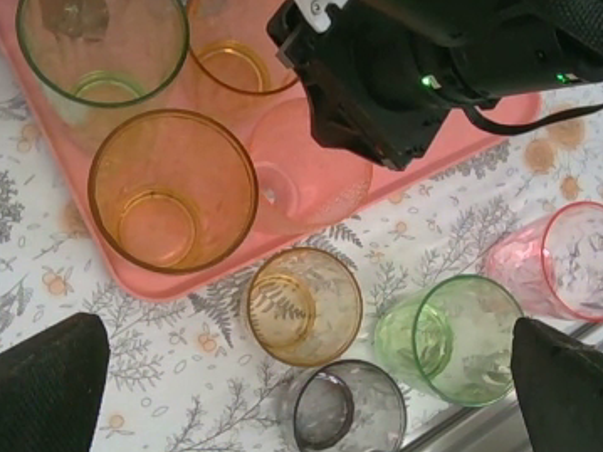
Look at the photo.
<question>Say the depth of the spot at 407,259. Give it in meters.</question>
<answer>About 0.510 m</answer>
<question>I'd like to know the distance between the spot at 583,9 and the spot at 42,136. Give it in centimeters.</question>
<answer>About 36.2 cm</answer>
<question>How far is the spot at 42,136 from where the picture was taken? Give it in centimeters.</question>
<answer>About 44.9 cm</answer>
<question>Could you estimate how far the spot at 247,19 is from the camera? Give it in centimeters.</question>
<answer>About 45.7 cm</answer>
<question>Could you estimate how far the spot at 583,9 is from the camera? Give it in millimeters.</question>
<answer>About 197 mm</answer>
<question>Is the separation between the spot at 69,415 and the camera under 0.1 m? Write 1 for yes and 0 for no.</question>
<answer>0</answer>
